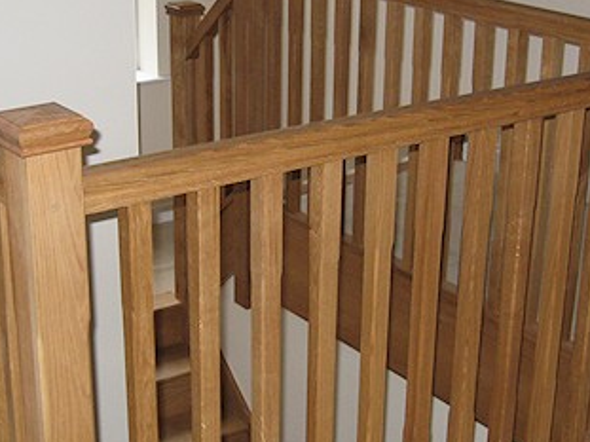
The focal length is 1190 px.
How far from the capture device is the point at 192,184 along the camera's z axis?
1.85 m

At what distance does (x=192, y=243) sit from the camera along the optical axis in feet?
6.23

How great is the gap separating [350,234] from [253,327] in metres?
1.88

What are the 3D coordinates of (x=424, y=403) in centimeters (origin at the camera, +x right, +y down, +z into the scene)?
(26, 36, 237)

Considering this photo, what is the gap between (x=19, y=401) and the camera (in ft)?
6.33

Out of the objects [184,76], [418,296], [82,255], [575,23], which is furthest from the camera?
[184,76]

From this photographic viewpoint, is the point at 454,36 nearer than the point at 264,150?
No

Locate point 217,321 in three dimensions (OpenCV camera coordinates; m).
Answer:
(-0.13, 0.17, 1.96)

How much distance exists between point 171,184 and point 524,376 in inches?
67.3

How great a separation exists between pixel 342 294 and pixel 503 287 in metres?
1.44

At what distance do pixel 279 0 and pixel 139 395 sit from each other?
2298 millimetres

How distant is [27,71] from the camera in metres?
3.09

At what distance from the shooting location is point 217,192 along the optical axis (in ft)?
6.33

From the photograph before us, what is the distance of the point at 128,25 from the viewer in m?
3.21

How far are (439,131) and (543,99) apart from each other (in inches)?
9.9

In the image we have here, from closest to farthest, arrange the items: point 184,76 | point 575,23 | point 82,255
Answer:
1. point 82,255
2. point 575,23
3. point 184,76

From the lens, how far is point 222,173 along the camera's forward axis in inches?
74.0

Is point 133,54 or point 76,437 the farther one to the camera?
point 133,54

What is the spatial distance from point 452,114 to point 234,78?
213 cm

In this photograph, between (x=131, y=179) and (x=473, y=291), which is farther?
(x=473, y=291)

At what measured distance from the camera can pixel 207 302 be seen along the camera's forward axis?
1.94 metres

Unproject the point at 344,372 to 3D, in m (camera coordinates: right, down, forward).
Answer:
(0.18, 0.56, 4.38)

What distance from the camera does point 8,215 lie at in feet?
5.77
